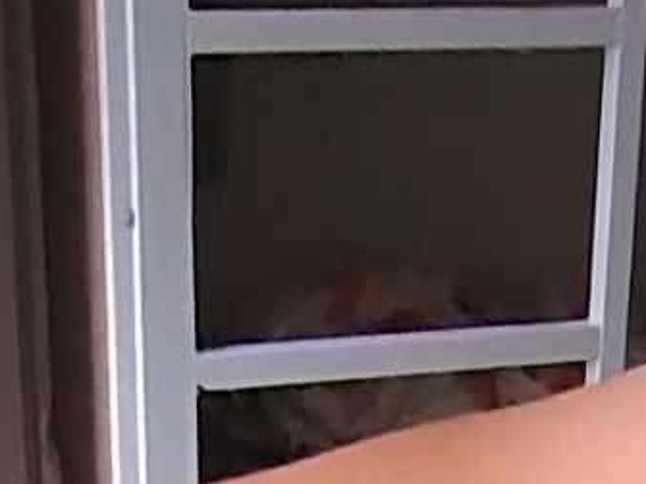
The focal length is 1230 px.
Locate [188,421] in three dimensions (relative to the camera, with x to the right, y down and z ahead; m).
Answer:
(-0.110, 0.146, 0.997)

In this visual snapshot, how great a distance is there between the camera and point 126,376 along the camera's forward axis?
1029 millimetres

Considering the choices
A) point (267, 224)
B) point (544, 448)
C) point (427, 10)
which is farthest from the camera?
point (267, 224)

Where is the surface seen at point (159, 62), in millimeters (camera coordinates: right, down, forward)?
(-125, -136, 935)

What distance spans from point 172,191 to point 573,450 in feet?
2.365

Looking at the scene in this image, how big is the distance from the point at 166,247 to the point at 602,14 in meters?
0.407

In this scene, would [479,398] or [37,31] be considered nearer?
[479,398]

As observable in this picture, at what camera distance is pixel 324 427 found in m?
1.500

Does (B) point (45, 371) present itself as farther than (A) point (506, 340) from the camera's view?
Yes

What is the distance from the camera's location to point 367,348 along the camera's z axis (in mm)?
973

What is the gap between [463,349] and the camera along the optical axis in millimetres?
1014

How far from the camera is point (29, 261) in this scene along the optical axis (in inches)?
75.47

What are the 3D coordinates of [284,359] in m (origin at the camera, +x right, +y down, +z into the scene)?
(-0.030, 0.092, 0.961)

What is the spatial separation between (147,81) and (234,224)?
0.511m

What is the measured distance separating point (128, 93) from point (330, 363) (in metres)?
0.264

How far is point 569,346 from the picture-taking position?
1040mm

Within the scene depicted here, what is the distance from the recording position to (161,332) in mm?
980

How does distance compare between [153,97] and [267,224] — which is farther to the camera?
[267,224]

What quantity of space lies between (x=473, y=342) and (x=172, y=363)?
0.245 meters

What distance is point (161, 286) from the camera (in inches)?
37.98

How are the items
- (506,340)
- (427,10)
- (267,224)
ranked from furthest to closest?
(267,224) > (506,340) > (427,10)

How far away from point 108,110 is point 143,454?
0.287m

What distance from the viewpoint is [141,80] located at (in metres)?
0.941
